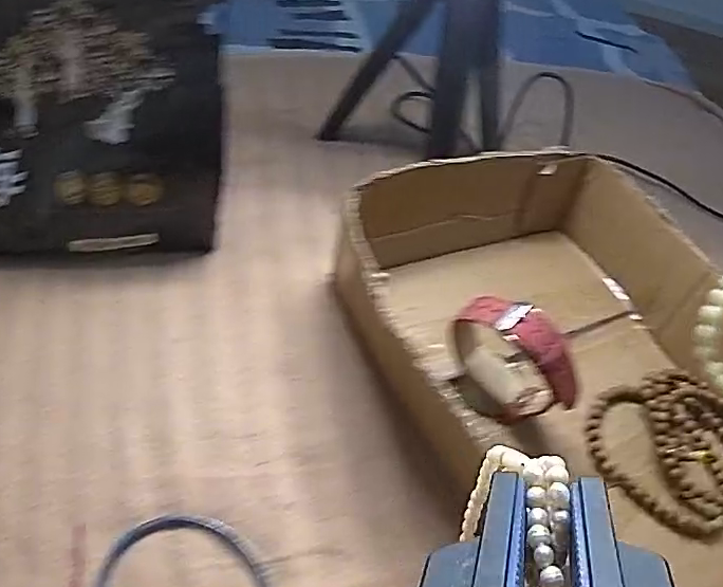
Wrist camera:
distance camera pixel (1, 145)
Use mm. Answer in JSON.
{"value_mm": 283}
How far back from the lens is pixel (117, 143) in mm? Answer in JSON.
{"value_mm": 291}
depth from camera for pixel (110, 36)
Use mm. Answer in JSON.
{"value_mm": 262}
is pixel (511, 73) further away than 300 mm from cam
Answer in JSON.
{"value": true}
Camera distance of pixel (35, 484) in mm? Answer in JSON.
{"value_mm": 245}
How far does the camera sit from pixel (326, 330) in mm? Answer in JSON.
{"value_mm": 320}
What's the distance to pixel (352, 557) from the camera position in mm? Answer in JSON.
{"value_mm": 245}
Quick check: how far is pixel (117, 143) from pixel (110, 36) in mm? Answer in JSON.
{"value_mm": 51}
